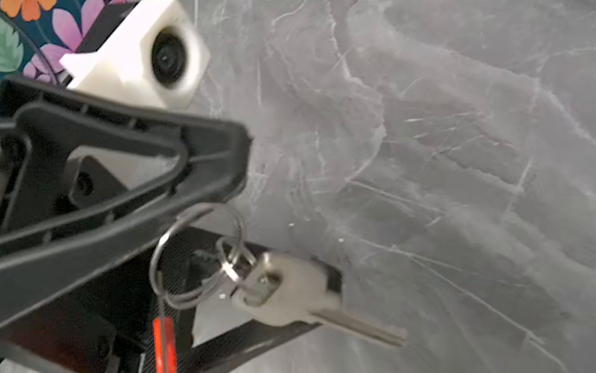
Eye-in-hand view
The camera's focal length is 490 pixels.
Relative to the camera, pixel (529,321) is deeper than pixel (118,200) by 0.211 meters.
Measured in 3D, the distance from pixel (118,200) to pixel (298,149) is 0.322 meters.
In this image, the depth of pixel (298,149) is roughly 0.421 meters.
When pixel (480,270) and pixel (567,47) are compared by camera distance, the farther is pixel (567,47).
Depth comparison of pixel (90,125) and pixel (373,235): the farther is pixel (373,235).
The straight-line distance between pixel (529,321) and pixel (480,270) is 0.039 meters.
